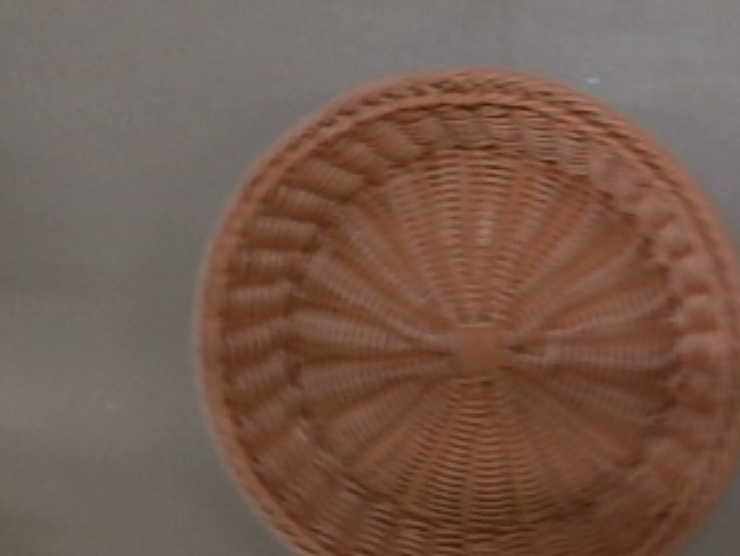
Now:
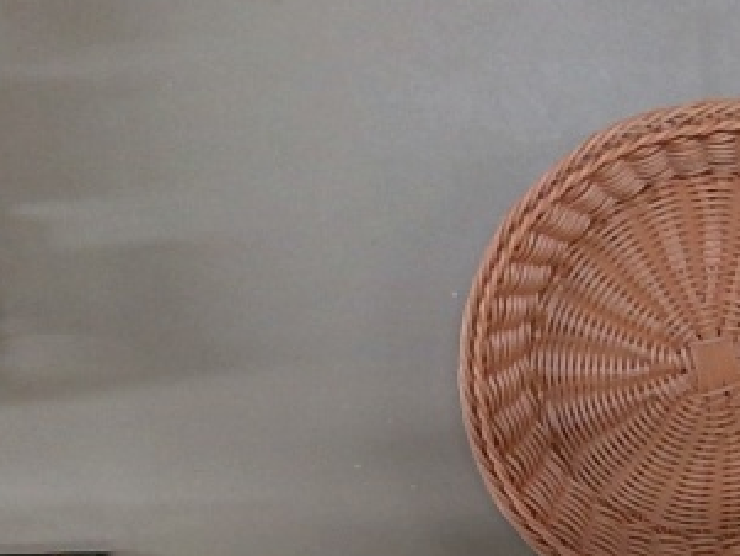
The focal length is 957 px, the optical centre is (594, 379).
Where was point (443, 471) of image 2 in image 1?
[197, 423]
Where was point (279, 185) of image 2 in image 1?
[49, 100]
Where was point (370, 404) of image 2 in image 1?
[126, 343]
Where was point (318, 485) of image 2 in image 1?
[67, 420]
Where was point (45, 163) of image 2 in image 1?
out of view
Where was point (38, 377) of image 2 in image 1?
out of view
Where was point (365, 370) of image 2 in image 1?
[124, 307]
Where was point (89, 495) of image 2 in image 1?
out of view
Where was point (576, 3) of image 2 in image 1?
out of view
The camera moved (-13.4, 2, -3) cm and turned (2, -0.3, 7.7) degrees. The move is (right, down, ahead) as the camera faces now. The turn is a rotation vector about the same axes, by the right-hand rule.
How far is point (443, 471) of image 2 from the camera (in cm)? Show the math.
In image 1: (197, 423)
Lens distortion: small
With the camera's turn undone = (197, 423) rotated by (-2, 0.3, -7.7) degrees = (213, 509)
Shift in x = 213 − 443 = -230 px
Pixels from centre = 213 − 594 = -381 px
Depth = (focal length × move right − pixels from centre × move ahead) ÷ shift = (957 × (-13.4) − (-381) × (-3)) ÷ (-230) = (-12823.8 − 1143) ÷ (-230) = -13966.8 ÷ (-230) = 60.7 cm
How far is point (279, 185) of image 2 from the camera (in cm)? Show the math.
In image 1: (49, 100)
Lens distortion: small
With the camera's turn undone = (49, 100) rotated by (-2, 0.3, -7.7) degrees = (30, 211)
Shift in x = 30 − 279 = -249 px
Pixels from centre = 30 − 594 = -564 px
Depth = (focal length × move right − pixels from centre × move ahead) ÷ shift = (957 × (-13.4) − (-564) × (-3)) ÷ (-249) = (-12823.8 − 1692) ÷ (-249) = -14515.8 ÷ (-249) = 58.3 cm
